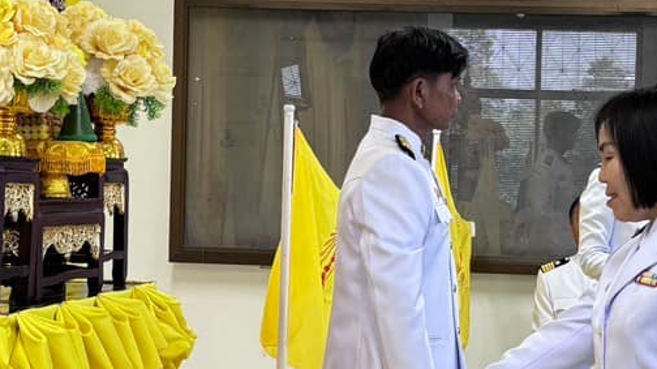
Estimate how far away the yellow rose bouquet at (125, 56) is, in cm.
296.1
